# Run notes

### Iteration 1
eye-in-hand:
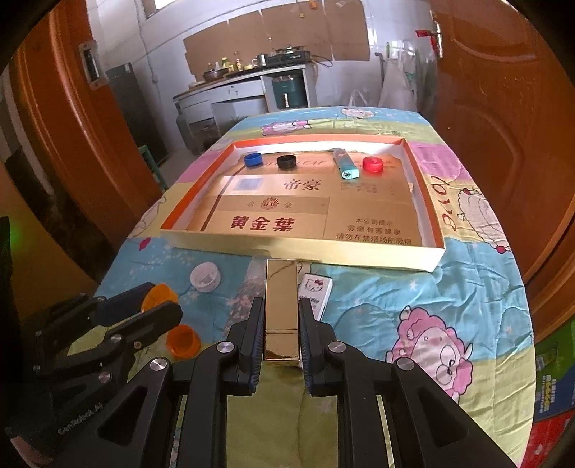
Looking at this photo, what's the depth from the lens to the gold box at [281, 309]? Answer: About 4 in
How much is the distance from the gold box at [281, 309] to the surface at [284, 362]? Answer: About 1 in
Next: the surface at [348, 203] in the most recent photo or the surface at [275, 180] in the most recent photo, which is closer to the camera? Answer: The surface at [348, 203] in the most recent photo

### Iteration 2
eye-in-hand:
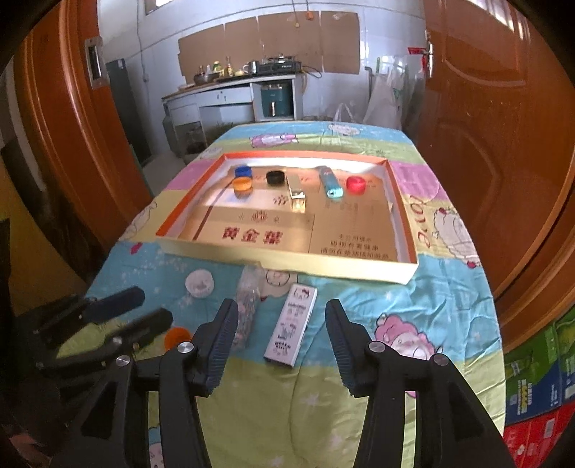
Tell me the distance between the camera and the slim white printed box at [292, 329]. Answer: About 7 in

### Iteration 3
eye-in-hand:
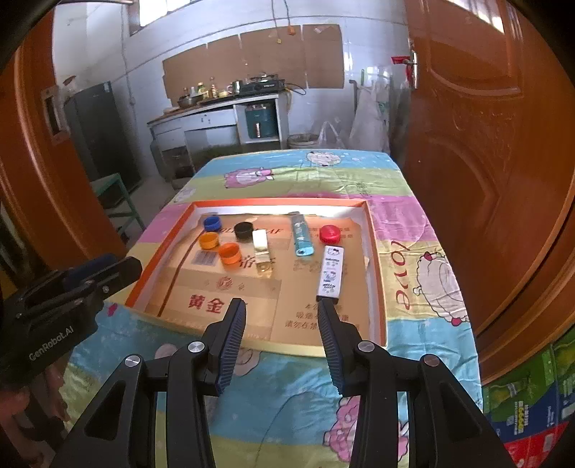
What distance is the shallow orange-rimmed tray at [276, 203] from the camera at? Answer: About 14 in
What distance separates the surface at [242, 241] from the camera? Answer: About 13 in

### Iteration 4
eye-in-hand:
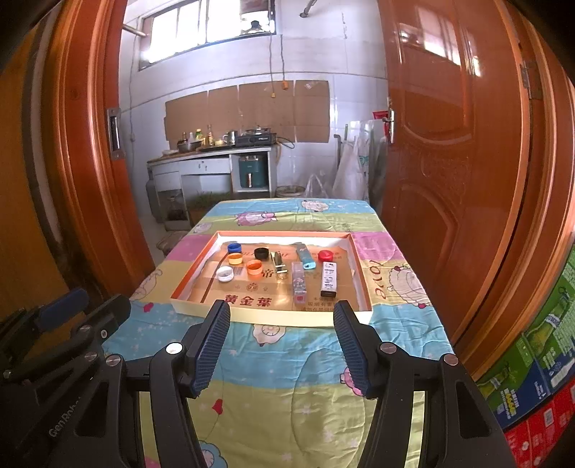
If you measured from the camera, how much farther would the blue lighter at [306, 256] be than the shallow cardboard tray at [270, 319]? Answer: About 5 in
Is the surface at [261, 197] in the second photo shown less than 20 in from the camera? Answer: Yes
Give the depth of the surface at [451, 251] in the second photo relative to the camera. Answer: About 9 in
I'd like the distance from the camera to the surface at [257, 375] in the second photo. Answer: About 6 in
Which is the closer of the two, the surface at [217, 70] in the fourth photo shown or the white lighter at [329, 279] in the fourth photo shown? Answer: The white lighter at [329, 279] in the fourth photo shown
